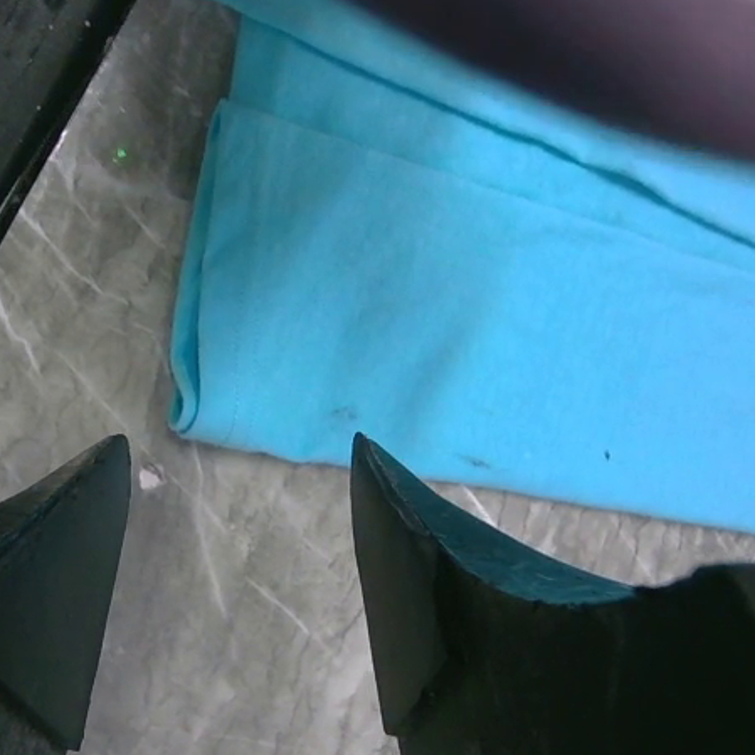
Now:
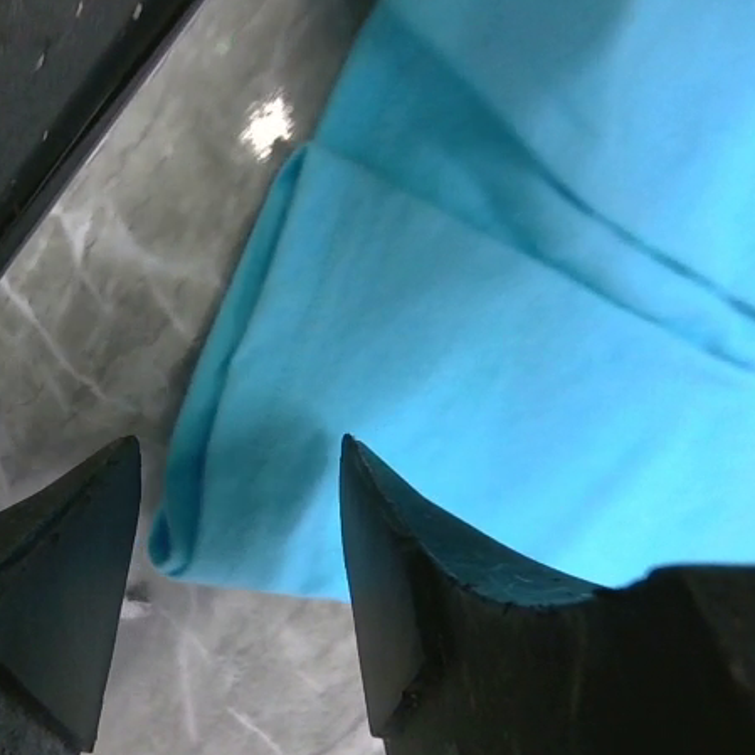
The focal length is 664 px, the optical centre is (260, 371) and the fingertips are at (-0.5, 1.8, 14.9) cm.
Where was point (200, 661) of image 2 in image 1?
[216, 530]
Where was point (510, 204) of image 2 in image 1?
[379, 122]
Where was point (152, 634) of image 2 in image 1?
[169, 503]
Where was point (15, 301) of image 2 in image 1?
[31, 225]
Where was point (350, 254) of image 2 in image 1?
[270, 173]
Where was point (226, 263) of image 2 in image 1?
[173, 181]
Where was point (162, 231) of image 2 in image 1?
[125, 164]
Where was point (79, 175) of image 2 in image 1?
[64, 132]
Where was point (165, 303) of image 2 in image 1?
[136, 216]
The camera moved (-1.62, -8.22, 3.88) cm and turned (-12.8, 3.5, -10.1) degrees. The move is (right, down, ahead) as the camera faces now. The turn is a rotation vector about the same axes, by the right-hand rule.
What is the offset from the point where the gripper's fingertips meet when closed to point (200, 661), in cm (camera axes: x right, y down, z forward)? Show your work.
Match in image 1: (216, 530)
Lens distortion: small
With the camera's turn undone = (216, 530) rotated by (12.8, -3.5, 10.1) degrees = (163, 367)
Parallax in y = 367 - 661 = -294 px
Pixels from centre = 367 - 371 = -4 px
Depth = (focal length · move down - pixels from centre · move ahead) / parallax = (664 · (-8.22) - (-4) · 3.88) / (-294) = (-5458.08 - (-15.52)) / (-294) = -5442.56 / (-294) = 18.5 cm
Right of the camera = (x - centre x) · depth / focal length = (200 - 260) · 18.5 / 664 = -1.7 cm
Down from the camera = (y - centre y) · depth / focal length = (661 - 371) · 18.5 / 664 = 8.1 cm
Offset = (right, down, depth) - fingertips = (-1.7, 8.1, 18.5) - (-0.5, 1.8, 14.9) = (-1.2, 6.3, 3.6) cm
Between the fingers? no
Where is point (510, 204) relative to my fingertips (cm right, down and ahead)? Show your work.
Match in image 1: (379, 122)
Lens distortion: small
With the camera's turn undone = (379, 122) rotated by (12.8, -3.5, 10.1) degrees = (409, -36)
Parallax in y = -36 - 204 = -240 px
Pixels from centre = -36 - 371 = -407 px
Depth = (focal length · move down - pixels from centre · move ahead) / parallax = (664 · (-8.22) - (-407) · 3.88) / (-240) = (-5458.08 - (-1579.16)) / (-240) = -3878.92 / (-240) = 16.2 cm
Right of the camera = (x - centre x) · depth / focal length = (510 - 260) · 16.2 / 664 = 6.1 cm
Down from the camera = (y - centre y) · depth / focal length = (204 - 371) · 16.2 / 664 = -4.1 cm
Offset = (right, down, depth) - fingertips = (6.1, -4.1, 16.2) - (-0.5, 1.8, 14.9) = (6.6, -5.9, 1.3) cm
Between the fingers? no
